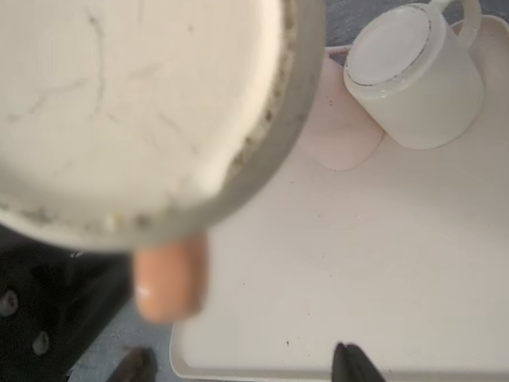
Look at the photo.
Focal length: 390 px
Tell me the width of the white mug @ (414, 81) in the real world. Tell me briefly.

0.099 meters

